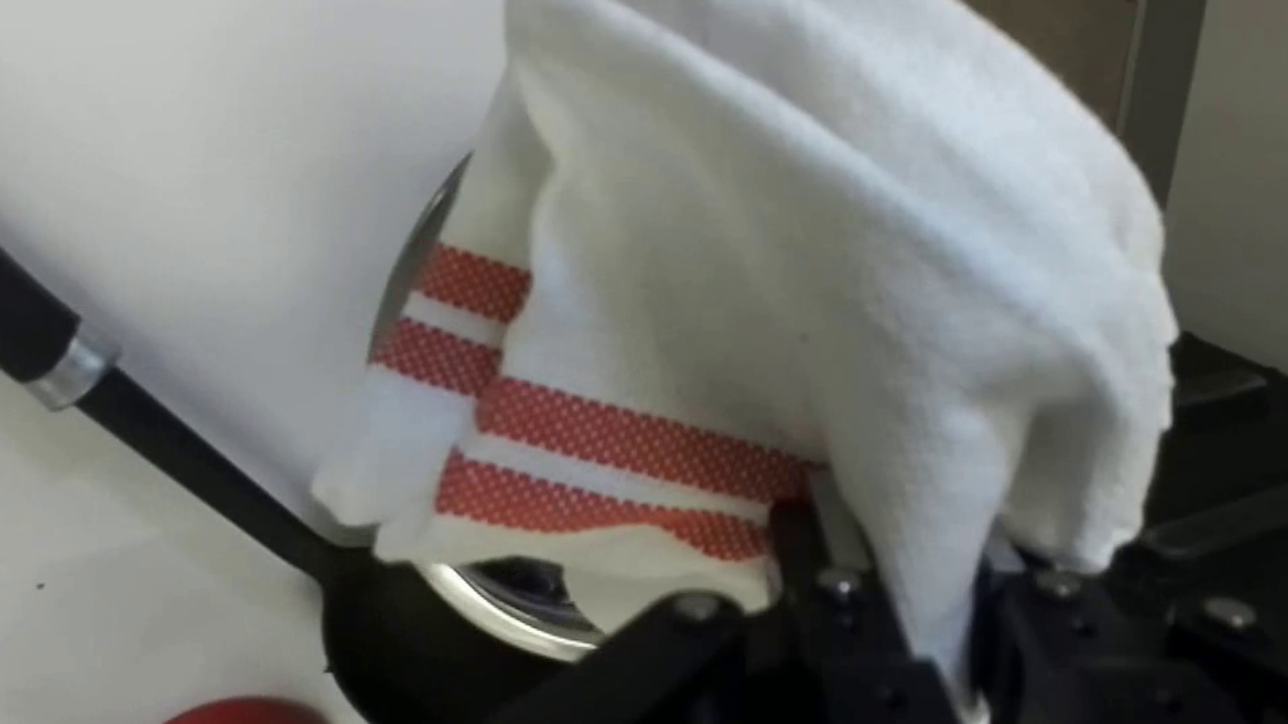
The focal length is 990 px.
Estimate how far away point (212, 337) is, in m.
0.313
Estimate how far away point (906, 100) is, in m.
0.131
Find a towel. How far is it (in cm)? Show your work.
Position in the image: (794, 264)
Edge pixels: (451, 213), (1168, 365)
Apparent size = sqrt((1168 - 451)^2 + (365 - 213)^2) = 733 px
True size ≈ 11.2 cm
Distance = focal length * true size / apparent size = 990 * 11.2 / 733 = 15.1 cm
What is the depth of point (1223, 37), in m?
1.189
